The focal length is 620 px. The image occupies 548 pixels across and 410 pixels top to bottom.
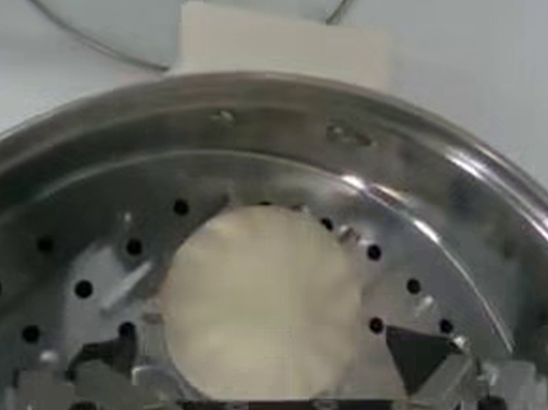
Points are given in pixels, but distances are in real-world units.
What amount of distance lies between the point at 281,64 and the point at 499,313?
0.463ft

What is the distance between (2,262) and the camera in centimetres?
22.5

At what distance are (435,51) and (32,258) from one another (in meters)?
0.350

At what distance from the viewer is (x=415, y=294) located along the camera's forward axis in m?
0.269

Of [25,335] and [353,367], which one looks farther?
[353,367]

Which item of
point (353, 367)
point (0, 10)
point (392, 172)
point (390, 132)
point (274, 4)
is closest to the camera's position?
point (390, 132)

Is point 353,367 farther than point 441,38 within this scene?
No

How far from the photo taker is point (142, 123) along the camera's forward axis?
19.3 centimetres

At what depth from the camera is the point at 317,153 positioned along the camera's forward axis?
0.772 feet

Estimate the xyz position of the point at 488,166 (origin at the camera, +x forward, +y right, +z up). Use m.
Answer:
(0.214, 0.072, 0.013)

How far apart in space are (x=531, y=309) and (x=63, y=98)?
29.8 cm

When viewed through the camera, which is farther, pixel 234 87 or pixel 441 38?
pixel 441 38

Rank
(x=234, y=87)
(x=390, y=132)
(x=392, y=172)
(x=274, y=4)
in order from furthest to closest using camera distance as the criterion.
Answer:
(x=274, y=4)
(x=392, y=172)
(x=390, y=132)
(x=234, y=87)

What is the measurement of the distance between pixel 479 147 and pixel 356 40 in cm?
5.9

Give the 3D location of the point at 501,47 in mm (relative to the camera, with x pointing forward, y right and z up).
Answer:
(491, 176, 122)

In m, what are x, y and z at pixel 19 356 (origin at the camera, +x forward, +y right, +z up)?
(0.224, -0.094, -0.056)

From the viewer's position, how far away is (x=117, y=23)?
409 mm

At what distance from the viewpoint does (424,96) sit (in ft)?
1.522

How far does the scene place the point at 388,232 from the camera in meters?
0.255

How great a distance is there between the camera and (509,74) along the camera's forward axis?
488mm

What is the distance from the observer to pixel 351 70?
22.5cm

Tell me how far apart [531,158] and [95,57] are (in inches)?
12.93

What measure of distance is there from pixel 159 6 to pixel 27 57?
94 millimetres
